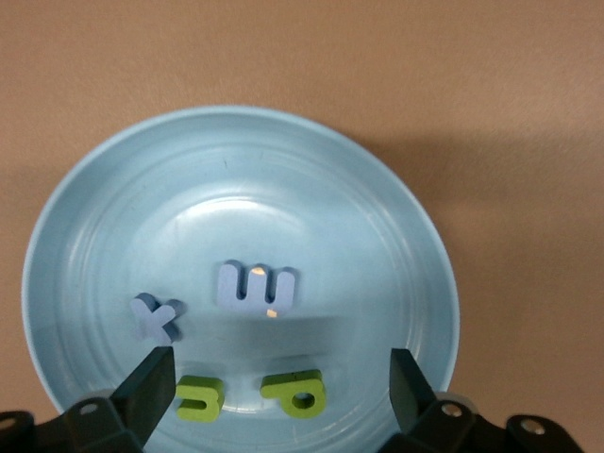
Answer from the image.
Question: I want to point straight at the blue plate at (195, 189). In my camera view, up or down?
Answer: Up.

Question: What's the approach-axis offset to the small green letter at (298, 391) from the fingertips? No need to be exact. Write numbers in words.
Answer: Two centimetres.

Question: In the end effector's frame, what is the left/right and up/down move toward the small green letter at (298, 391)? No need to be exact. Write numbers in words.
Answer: One centimetre to the right / two centimetres down.

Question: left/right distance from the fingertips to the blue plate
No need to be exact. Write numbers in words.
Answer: Four centimetres to the left.

